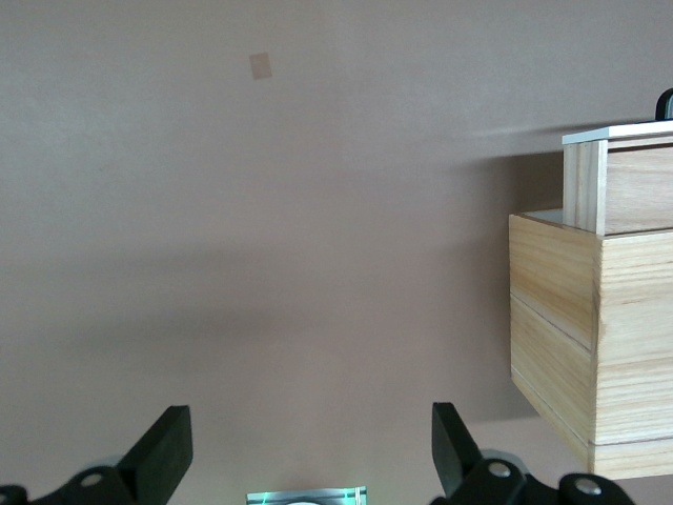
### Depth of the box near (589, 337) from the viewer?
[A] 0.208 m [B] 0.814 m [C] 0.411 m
C

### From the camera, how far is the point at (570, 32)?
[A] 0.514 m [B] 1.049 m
A

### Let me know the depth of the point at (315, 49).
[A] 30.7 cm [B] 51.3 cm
B

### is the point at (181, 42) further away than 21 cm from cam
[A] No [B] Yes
B

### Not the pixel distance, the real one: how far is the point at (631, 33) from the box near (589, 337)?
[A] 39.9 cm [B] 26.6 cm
A

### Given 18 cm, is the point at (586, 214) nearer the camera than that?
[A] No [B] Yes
A

